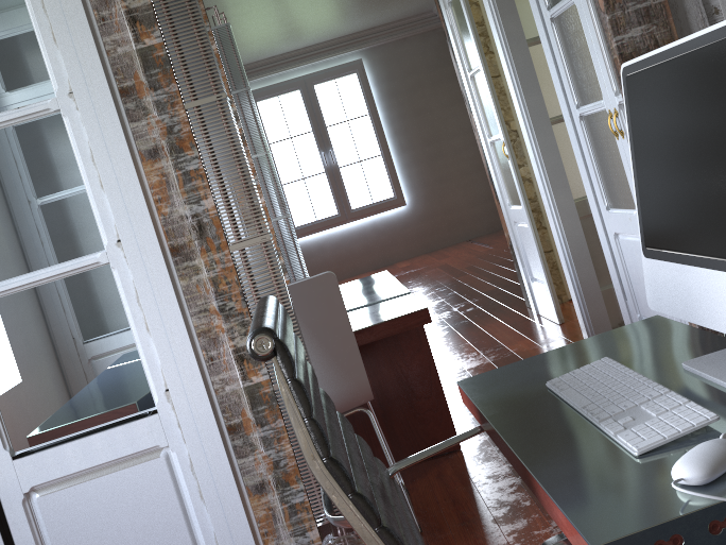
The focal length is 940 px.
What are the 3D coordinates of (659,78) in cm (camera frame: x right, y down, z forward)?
(45, -29, 139)

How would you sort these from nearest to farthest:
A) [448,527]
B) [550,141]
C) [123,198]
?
1. [123,198]
2. [448,527]
3. [550,141]

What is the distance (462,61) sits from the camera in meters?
5.90

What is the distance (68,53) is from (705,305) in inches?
72.9

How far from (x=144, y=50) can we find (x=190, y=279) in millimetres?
628

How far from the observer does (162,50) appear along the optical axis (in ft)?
8.28

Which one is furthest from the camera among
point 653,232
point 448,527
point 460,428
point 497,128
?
point 497,128

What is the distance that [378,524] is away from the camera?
116 cm

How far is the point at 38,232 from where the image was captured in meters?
2.58

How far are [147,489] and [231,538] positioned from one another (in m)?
0.27

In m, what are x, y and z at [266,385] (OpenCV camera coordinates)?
(-0.26, 0.31, 2.61)

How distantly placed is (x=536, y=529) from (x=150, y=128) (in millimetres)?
1631

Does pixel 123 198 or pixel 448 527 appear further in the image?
pixel 448 527

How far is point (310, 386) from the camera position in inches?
53.9

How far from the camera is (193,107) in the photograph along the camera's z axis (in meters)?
2.53

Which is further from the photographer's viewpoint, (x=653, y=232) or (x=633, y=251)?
(x=633, y=251)

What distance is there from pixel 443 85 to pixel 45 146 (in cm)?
1007

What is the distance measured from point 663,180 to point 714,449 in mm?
530

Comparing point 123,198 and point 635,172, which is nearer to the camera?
point 635,172

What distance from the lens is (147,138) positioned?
2541 millimetres

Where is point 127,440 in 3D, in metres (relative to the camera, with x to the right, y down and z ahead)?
(-0.64, 0.45, 2.62)

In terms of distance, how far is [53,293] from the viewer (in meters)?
2.60

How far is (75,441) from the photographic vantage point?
103 inches
